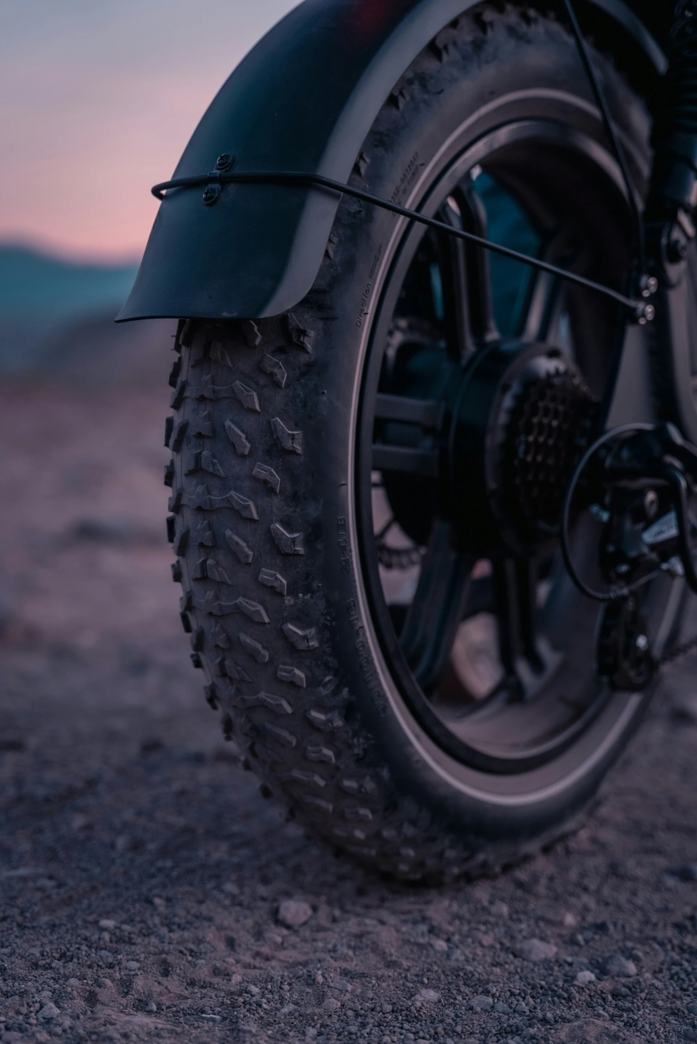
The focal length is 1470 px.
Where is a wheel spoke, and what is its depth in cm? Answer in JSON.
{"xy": [436, 608], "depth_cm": 96.8}
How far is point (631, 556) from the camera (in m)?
0.93
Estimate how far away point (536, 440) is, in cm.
91.5
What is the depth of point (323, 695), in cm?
79.3
